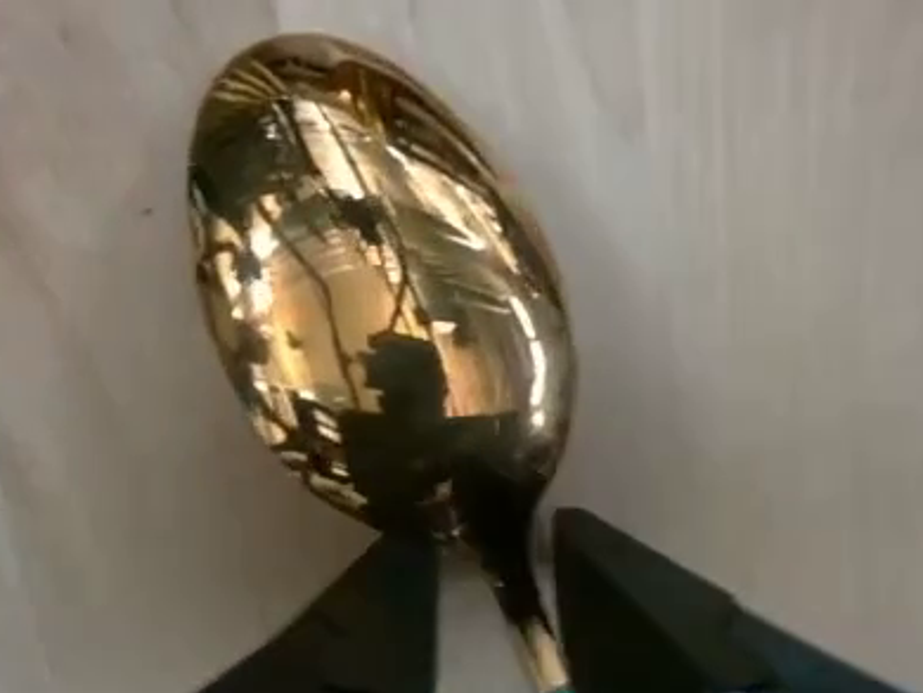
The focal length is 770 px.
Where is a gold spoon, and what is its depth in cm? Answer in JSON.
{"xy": [379, 285], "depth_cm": 8.3}
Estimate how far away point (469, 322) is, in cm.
8.5
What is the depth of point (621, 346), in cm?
10.6
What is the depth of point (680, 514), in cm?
11.1
